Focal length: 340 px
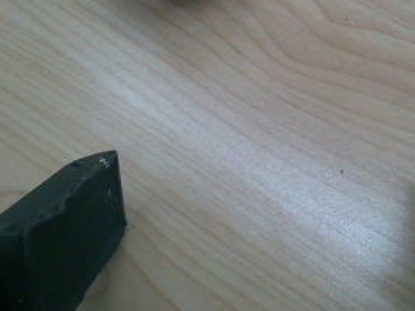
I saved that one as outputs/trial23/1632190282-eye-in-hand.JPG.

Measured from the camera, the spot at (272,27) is 12.7 cm away.
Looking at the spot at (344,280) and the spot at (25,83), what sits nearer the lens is the spot at (344,280).
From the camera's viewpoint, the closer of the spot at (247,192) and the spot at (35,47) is the spot at (247,192).
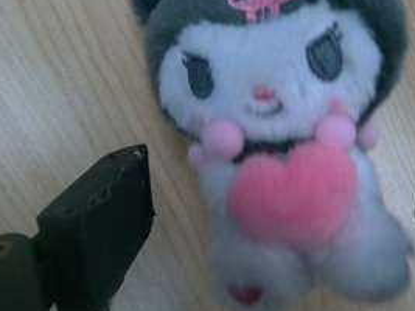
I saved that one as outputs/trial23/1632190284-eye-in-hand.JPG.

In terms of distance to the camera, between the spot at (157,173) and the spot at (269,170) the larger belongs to the spot at (157,173).
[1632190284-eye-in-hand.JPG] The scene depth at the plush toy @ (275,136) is 8.5 cm.
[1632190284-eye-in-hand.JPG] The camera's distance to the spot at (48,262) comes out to 6.9 cm.
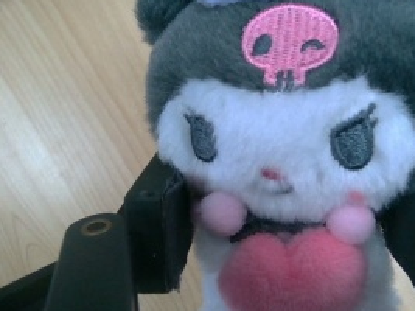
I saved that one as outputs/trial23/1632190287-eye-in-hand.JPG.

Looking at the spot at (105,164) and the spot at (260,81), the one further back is the spot at (105,164).
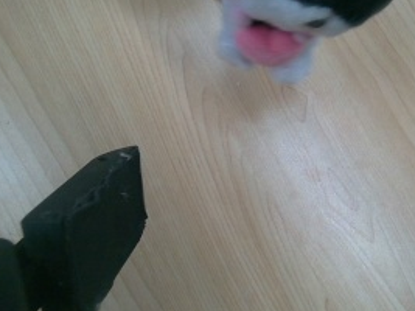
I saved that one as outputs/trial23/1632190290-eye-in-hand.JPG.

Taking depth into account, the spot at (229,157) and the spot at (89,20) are 13.9 cm apart.
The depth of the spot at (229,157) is 23.9 cm.
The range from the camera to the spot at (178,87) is 24.3 cm.
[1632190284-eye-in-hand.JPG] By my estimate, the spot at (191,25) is 9.1 cm from the camera.
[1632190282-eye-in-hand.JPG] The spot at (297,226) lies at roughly 9.8 cm from the camera.
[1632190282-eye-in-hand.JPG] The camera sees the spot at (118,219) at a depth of 9.3 cm.
